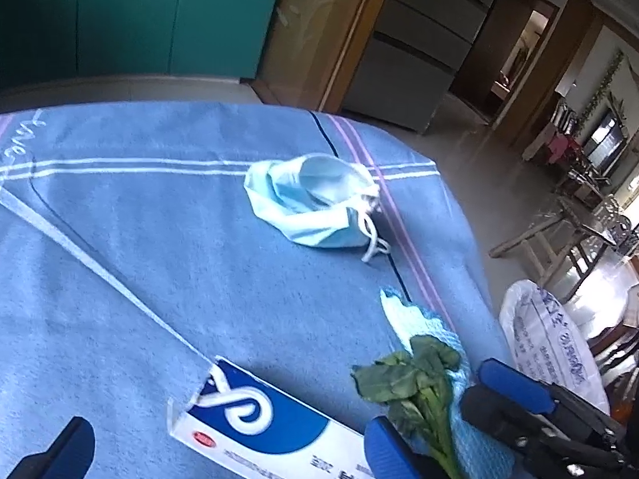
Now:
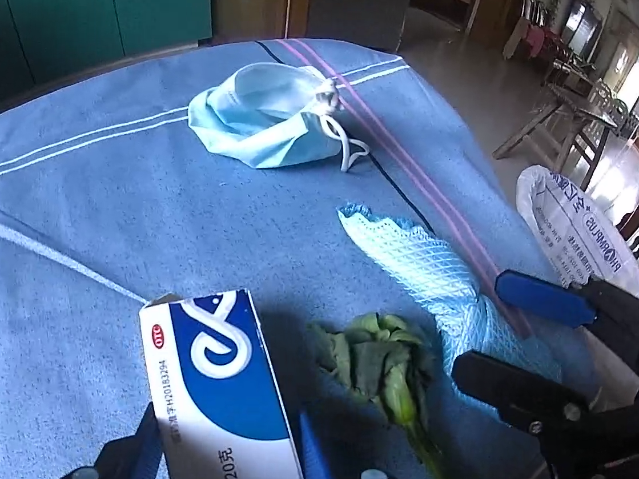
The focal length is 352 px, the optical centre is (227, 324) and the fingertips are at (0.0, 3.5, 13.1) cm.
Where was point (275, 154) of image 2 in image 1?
[313, 235]
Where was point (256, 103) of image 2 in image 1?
[309, 185]
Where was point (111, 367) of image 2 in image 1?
[141, 388]
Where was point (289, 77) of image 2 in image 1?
[343, 170]
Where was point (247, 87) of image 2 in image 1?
[306, 170]
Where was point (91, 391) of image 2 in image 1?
[120, 405]
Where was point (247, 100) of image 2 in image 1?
[302, 181]
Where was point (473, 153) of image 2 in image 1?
[474, 266]
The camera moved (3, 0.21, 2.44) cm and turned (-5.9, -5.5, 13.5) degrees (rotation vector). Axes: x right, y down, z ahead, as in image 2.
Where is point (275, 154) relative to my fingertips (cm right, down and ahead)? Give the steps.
In image 1: (313, 235)
Lens distortion: large, but it has little effect on this depth
Without the rotation = (313, 235) rotated by (5.9, 5.5, -13.5) degrees = (324, 169)
Parallax in x = 324 - 275 = 49 px
Pixels from centre = 324 - 227 = 97 px
Depth = (focal length * move right - pixels from centre * move ahead) / parallax = (352 * 3 - 97 * 2.44) / 49 = (1056 - 236.68) / 49 = 819.32 / 49 = 16.7 cm
Right of the camera: about 2.5 cm
Down from the camera: about -8.8 cm
Offset = (right, down, depth) - fingertips = (2.5, -8.8, 16.7) - (0.0, 3.5, 13.1) = (2.5, -12.3, 3.6) cm
Would the fingertips close on that exact spot? no
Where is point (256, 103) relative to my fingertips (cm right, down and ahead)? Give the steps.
In image 1: (309, 185)
Lens distortion: large, but it has little effect on this depth
Without the rotation = (309, 185) rotated by (5.9, 5.5, -13.5) degrees = (308, 117)
Parallax in x = 308 - 256 = 52 px
Pixels from centre = 308 - 227 = 81 px
Depth = (focal length * move right - pixels from centre * move ahead) / parallax = (352 * 3 - 81 * 2.44) / 52 = (1056 - 197.64) / 52 = 858.36 / 52 = 16.5 cm
Right of the camera: about 1.6 cm
Down from the camera: about -12.1 cm
Offset = (right, down, depth) - fingertips = (1.6, -12.1, 16.5) - (0.0, 3.5, 13.1) = (1.6, -15.6, 3.4) cm
Would the fingertips close on that exact spot? no
